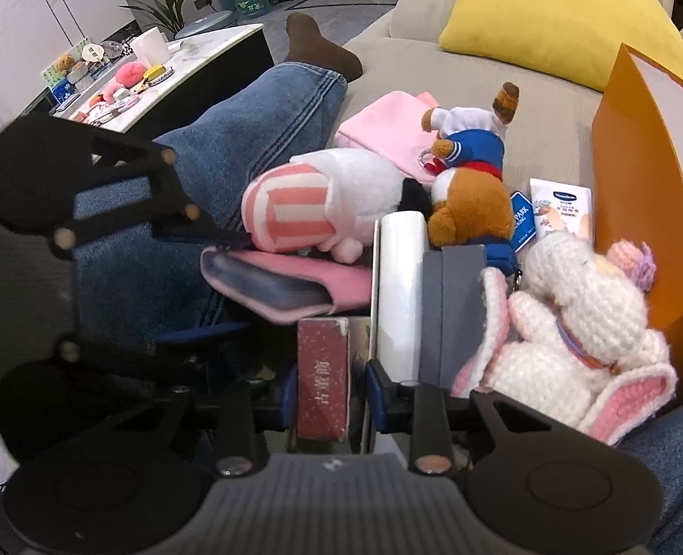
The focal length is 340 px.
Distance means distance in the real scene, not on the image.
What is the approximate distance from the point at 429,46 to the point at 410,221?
1.350 ft

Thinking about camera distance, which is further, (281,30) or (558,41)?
(281,30)

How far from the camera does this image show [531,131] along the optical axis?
0.927ft

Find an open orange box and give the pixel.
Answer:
[634,172]

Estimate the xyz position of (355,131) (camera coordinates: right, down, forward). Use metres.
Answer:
(0.012, -0.120, 0.260)

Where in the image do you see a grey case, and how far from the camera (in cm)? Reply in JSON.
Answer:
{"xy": [449, 308], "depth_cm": 14.9}

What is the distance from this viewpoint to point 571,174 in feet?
0.814

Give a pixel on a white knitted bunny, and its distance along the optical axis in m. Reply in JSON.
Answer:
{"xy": [580, 312], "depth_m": 0.103}

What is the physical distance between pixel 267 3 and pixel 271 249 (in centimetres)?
367.7

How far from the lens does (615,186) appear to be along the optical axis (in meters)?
0.186

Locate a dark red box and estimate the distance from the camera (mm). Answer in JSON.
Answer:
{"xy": [322, 380], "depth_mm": 119}

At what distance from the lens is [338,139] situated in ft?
0.894

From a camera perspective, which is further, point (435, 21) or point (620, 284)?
point (435, 21)

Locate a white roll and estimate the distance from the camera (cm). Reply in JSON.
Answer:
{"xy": [401, 294], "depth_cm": 17.0}

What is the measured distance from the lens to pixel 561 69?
12.34 inches

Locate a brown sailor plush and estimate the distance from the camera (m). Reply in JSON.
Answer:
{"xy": [467, 185], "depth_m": 0.186}

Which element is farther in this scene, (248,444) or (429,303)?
(429,303)

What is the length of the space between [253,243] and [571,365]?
0.565 feet

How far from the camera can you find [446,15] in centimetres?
43.7

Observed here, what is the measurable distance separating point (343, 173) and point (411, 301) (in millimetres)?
84

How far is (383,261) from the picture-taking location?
183 millimetres

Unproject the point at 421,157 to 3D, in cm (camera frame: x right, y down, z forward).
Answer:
(6.1, -9.2, 24.2)

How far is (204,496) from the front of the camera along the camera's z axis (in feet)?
0.151
